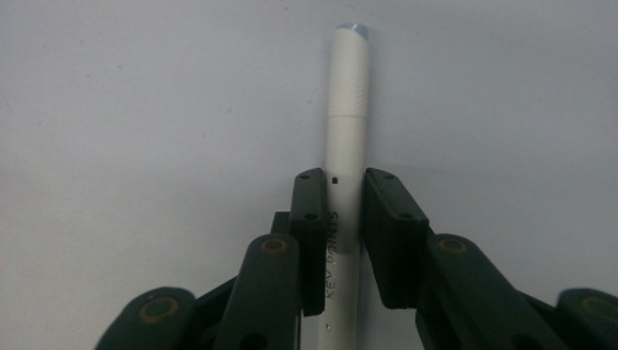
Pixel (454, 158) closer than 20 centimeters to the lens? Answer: yes
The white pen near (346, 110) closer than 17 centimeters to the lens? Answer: yes
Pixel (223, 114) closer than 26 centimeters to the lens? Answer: yes
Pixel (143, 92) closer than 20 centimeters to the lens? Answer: yes
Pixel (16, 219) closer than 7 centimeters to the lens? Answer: no
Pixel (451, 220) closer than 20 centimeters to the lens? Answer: yes
